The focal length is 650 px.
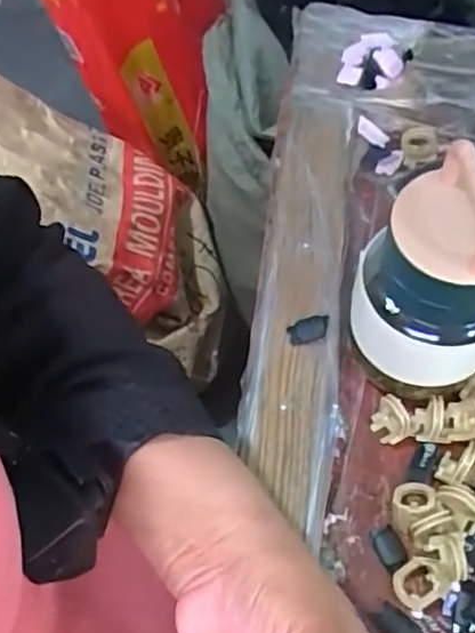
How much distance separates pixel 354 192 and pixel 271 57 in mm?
322

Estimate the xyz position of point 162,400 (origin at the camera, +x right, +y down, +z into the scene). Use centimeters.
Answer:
(-2.9, 3.4, 25.2)

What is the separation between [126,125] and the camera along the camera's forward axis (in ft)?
3.08

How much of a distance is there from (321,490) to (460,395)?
94mm

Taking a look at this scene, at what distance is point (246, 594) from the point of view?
212mm

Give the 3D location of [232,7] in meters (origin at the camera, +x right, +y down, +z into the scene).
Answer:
(-0.002, -0.310, 0.731)

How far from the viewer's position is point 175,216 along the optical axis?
923mm

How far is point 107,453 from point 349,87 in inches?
12.19

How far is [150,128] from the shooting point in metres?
0.96

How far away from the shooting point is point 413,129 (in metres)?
0.43

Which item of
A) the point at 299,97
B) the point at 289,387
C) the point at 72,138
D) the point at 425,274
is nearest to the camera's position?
the point at 425,274

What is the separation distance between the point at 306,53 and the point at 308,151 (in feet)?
0.28

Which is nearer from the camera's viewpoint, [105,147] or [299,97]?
[299,97]

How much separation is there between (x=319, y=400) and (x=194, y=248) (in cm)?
61.6

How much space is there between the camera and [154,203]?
0.87 m

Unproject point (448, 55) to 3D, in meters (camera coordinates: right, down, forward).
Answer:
(0.141, -0.167, 0.453)

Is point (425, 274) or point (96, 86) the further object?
point (96, 86)

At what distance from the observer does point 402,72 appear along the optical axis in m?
0.45

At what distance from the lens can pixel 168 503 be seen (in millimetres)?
241

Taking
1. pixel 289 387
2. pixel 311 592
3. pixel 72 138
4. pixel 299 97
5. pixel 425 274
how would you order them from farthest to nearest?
pixel 72 138 > pixel 299 97 > pixel 289 387 > pixel 425 274 > pixel 311 592

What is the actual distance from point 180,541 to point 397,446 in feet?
0.50

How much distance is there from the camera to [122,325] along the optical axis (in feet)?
0.97
